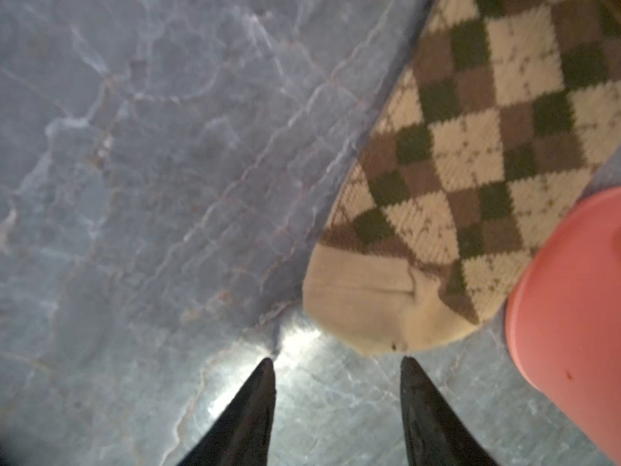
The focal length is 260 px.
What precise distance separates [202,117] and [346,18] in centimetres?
5.1

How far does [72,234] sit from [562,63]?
16.4cm

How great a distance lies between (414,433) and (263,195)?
79mm

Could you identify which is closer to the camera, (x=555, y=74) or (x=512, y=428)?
(x=555, y=74)

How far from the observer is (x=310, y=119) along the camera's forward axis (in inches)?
3.28

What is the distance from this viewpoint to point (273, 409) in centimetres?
7.9

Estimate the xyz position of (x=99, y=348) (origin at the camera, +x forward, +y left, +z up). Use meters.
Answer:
(0.100, 0.073, -0.038)

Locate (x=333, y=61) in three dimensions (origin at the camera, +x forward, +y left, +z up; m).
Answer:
(0.079, -0.008, 0.049)

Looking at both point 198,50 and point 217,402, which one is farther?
point 217,402

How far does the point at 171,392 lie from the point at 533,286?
0.145 m

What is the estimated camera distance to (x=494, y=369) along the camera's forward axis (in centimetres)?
11.4

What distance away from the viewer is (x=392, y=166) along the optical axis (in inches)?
3.34

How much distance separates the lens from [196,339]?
0.102 meters

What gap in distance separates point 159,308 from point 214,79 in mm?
73

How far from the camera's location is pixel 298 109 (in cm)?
8.2

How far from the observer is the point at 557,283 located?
86 mm

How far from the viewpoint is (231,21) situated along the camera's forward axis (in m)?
0.076

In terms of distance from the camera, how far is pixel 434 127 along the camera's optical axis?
0.081m

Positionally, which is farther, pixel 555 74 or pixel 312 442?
pixel 312 442

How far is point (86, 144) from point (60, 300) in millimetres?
49

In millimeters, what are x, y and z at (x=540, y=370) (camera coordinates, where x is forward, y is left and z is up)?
(95, -90, -50)
